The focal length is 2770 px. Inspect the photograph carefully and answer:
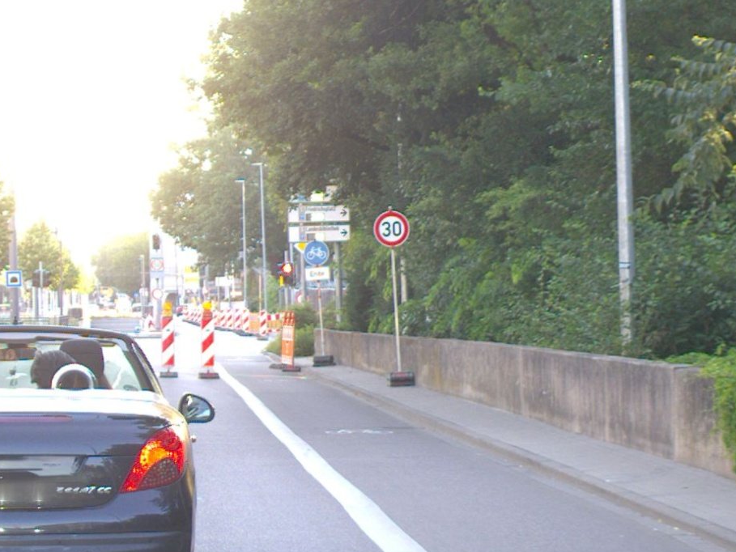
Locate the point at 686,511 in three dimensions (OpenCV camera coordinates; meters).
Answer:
(2.10, 1.55, 18.45)

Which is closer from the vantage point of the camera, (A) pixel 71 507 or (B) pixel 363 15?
(A) pixel 71 507

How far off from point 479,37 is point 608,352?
15242 millimetres

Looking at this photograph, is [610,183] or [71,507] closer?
[71,507]

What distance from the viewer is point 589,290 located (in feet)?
107

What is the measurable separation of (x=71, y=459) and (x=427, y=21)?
1553 inches

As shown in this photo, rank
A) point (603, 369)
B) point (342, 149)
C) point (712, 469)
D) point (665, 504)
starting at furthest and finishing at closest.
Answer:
point (342, 149) > point (603, 369) > point (712, 469) > point (665, 504)

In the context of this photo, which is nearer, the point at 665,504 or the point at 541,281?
the point at 665,504

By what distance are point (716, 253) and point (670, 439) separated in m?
5.38

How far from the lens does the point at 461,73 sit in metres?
45.1

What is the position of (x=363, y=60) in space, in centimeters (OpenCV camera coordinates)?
(-8, -392, 5079)

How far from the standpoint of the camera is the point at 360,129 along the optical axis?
60983 millimetres

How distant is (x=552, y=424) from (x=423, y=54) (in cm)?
1560

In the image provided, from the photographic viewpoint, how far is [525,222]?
41.8 metres

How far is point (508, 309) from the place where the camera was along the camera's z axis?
3954 cm

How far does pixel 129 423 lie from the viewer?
11.5 m

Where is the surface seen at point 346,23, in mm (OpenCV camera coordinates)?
(-389, -4440, 49319)

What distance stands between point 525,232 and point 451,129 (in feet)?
30.2

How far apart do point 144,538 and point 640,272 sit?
64.8 ft

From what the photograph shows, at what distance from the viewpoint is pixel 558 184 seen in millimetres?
35993

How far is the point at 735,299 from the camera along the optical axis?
29.1m

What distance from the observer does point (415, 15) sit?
5077 cm

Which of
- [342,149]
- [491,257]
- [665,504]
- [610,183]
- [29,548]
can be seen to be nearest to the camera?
[29,548]
